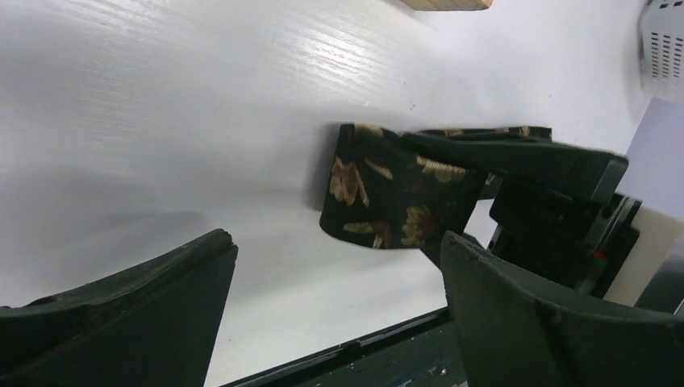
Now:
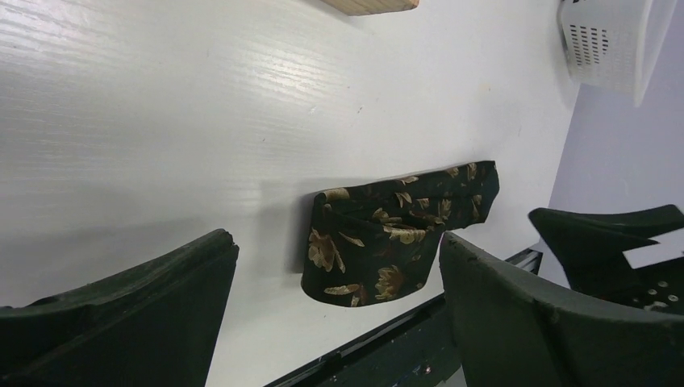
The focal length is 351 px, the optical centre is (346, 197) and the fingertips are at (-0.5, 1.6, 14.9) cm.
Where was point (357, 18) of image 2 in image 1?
[423, 13]
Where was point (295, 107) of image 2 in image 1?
[349, 100]
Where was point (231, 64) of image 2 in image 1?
[293, 51]
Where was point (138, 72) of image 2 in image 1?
[207, 54]
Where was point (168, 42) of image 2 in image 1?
[238, 26]
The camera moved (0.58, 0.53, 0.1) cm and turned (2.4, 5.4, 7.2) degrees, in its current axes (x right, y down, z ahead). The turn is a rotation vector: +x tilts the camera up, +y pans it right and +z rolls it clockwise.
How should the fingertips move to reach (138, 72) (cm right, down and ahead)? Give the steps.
Match in image 1: (207, 54)
Lens distortion: small
Without the rotation = (207, 54) rotated by (-2.4, -5.4, -7.2) degrees = (153, 86)
Parallax in x = 153 - 138 = 15 px
Pixels from centre = 153 - 346 = -193 px
Depth = (focal length * move right - pixels from centre * move ahead) / parallax = (351 * 0.58 - (-193) * 0.1) / 15 = (203.58 - (-19.3)) / 15 = 222.88 / 15 = 14.9 cm
Right of the camera ~ -9.0 cm
Down from the camera ~ -5.4 cm
From the fingertips = (right, down, depth) - fingertips = (-9.0, -5.4, 14.9) - (-0.5, 1.6, 14.9) = (-8.5, -7.0, 0.0) cm
If I closed now, would that point be between the fingertips? no
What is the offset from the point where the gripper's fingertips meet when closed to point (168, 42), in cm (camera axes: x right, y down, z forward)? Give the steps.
Match in image 1: (238, 26)
Lens distortion: small
Without the rotation = (238, 26) rotated by (-2.4, -5.4, -7.2) degrees = (183, 55)
Parallax in x = 183 - 168 = 15 px
Pixels from centre = 183 - 346 = -163 px
Depth = (focal length * move right - pixels from centre * move ahead) / parallax = (351 * 0.58 - (-163) * 0.1) / 15 = (203.58 - (-16.3)) / 15 = 219.88 / 15 = 14.7 cm
Right of the camera = (x - centre x) * depth / focal length = (168 - 346) * 14.7 / 351 = -7.5 cm
Down from the camera = (y - centre y) * depth / focal length = (42 - 197) * 14.7 / 351 = -6.5 cm
From the fingertips = (right, down, depth) - fingertips = (-7.5, -6.5, 14.7) - (-0.5, 1.6, 14.9) = (-7.0, -8.1, -0.2) cm
If I closed now, would that point be between the fingertips? no
